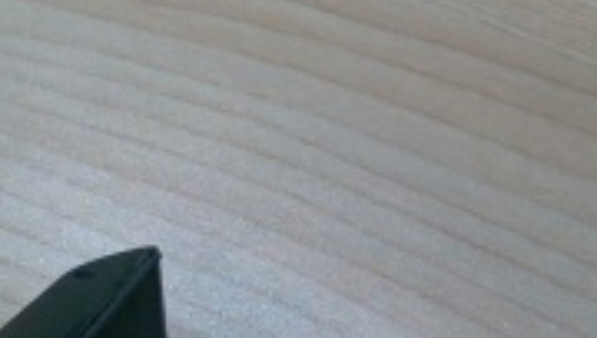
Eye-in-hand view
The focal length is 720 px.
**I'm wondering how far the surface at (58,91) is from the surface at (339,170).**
5.4 cm

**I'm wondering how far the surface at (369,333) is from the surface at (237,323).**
2.0 cm

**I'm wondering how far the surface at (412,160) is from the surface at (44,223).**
6.1 cm

